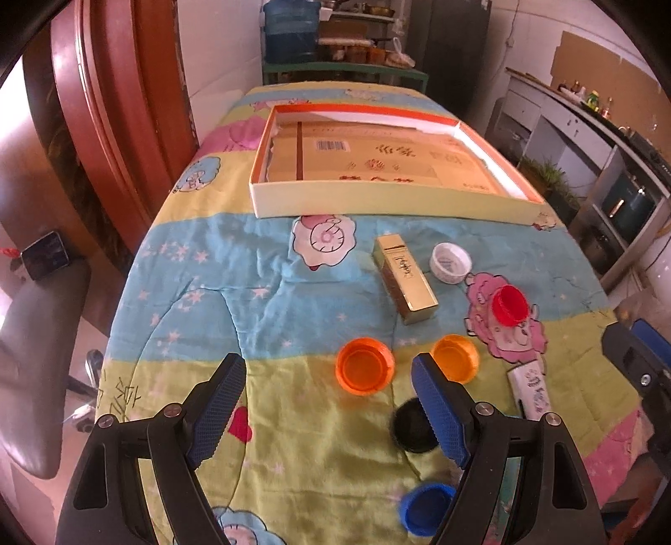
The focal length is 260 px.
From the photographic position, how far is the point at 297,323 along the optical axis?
0.15 meters

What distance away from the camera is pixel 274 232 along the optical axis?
0.627 feet

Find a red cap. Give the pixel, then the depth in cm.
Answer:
[510,305], 16.1 cm

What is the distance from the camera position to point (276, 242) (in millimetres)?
185

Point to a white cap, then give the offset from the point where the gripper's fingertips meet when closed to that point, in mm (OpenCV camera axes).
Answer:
(450, 263), offset (89, -53, 47)

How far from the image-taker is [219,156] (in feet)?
0.88

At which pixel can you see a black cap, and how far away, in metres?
(411, 426), 0.113 metres

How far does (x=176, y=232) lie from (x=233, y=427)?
165 millimetres

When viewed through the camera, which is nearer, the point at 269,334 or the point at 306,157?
the point at 269,334

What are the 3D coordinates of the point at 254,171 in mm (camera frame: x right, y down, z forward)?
(-62, -94, 189)

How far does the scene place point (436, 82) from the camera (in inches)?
61.70

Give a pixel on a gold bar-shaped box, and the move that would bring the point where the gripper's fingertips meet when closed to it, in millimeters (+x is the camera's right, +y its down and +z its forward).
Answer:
[405, 279], offset (46, -40, 24)

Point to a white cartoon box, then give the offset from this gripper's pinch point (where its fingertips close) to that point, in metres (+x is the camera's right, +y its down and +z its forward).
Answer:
(531, 392), offset (0.127, 0.031, -0.014)

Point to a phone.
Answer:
(44,256)

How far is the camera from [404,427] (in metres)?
0.11

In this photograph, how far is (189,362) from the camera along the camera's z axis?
0.13m

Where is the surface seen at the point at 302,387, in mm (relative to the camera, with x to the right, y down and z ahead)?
(-15, 53, 130)

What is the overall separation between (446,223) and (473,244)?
3.0 centimetres

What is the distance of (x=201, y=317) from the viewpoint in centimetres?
14.9

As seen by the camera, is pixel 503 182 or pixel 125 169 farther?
pixel 503 182

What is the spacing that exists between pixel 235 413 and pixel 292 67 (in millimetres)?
1314

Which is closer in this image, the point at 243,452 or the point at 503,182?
the point at 243,452

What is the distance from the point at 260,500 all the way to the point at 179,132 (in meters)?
0.37
